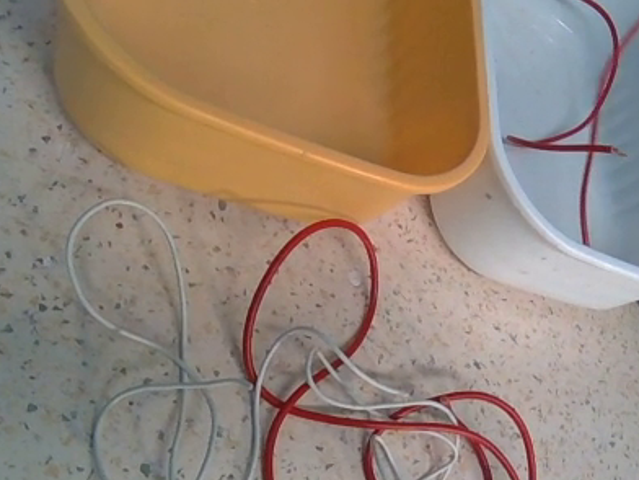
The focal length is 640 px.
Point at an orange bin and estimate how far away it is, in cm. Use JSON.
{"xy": [290, 160], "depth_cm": 20.5}
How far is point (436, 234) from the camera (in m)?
0.314
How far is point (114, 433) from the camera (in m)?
0.201
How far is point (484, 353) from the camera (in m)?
0.306
